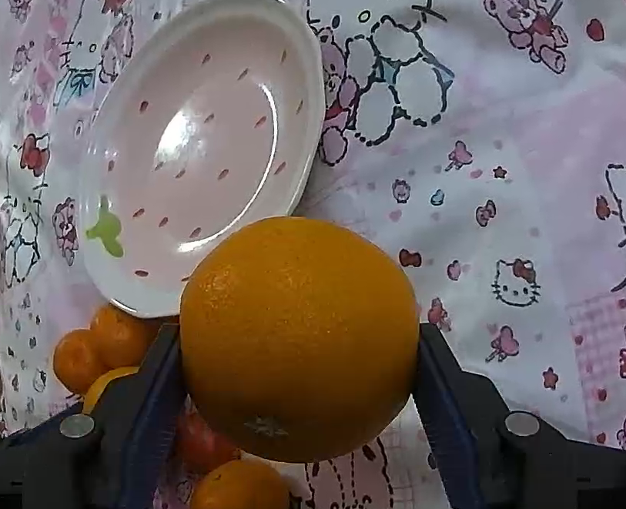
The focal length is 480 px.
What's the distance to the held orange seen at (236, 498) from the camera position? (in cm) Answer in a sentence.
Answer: The held orange seen at (236, 498) sits 17.8 centimeters from the camera.
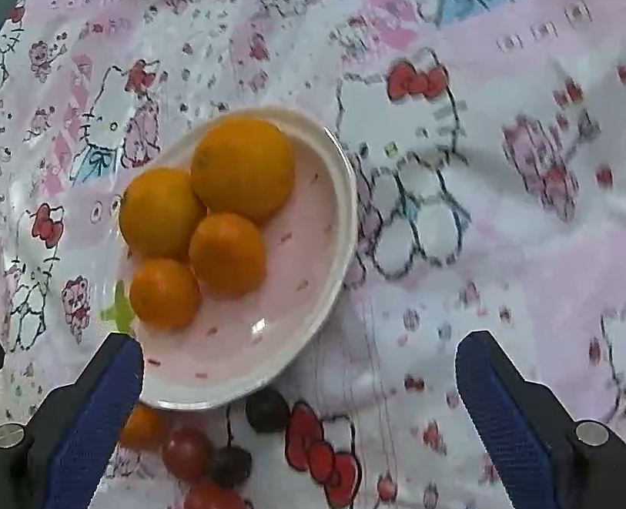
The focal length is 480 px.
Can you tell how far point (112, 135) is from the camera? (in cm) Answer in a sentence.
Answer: Looking through the camera, point (112, 135) is about 38.5 centimeters away.
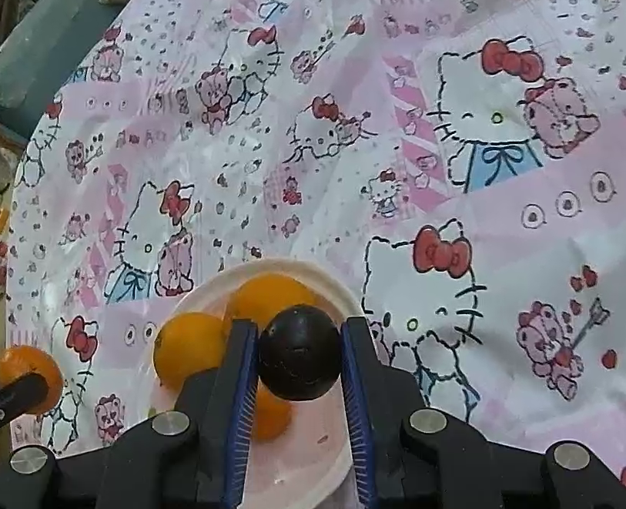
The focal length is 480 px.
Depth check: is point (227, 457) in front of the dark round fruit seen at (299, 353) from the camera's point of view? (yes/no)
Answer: Yes.
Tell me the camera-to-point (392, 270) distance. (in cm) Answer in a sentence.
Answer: Point (392, 270) appears at a camera distance of 29.3 centimeters.
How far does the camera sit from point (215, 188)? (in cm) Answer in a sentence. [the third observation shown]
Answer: Point (215, 188) appears at a camera distance of 40.6 centimeters.
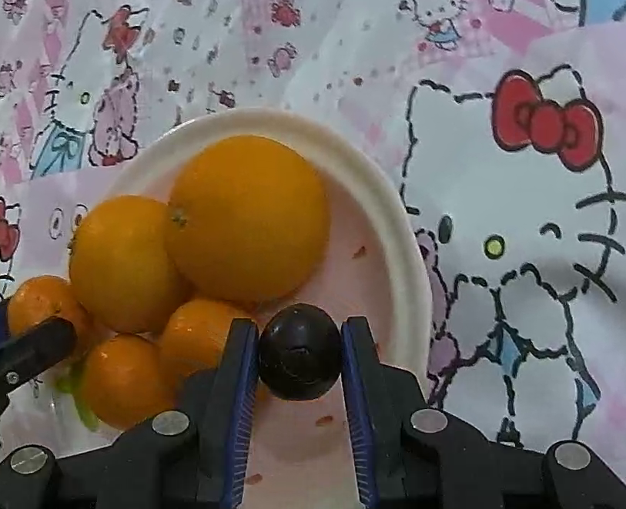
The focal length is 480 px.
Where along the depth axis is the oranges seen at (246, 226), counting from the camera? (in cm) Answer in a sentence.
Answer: In this image, the depth of the oranges seen at (246, 226) is roughly 15.5 centimeters.
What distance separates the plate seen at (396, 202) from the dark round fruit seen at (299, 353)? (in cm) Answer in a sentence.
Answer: The direct distance between the plate seen at (396, 202) and the dark round fruit seen at (299, 353) works out to 6.4 centimeters.
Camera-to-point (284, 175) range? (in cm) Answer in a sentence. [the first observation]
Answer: From where the picture was taken, point (284, 175) is about 23.7 centimeters away.
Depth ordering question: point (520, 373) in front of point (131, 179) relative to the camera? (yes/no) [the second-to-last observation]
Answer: Yes.
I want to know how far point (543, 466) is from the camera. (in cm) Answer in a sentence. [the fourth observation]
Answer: In camera coordinates, point (543, 466) has a depth of 7.2 centimeters.
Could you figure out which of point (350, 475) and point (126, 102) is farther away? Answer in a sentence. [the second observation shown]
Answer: Of point (350, 475) and point (126, 102), the more distant from the viewpoint is point (126, 102).
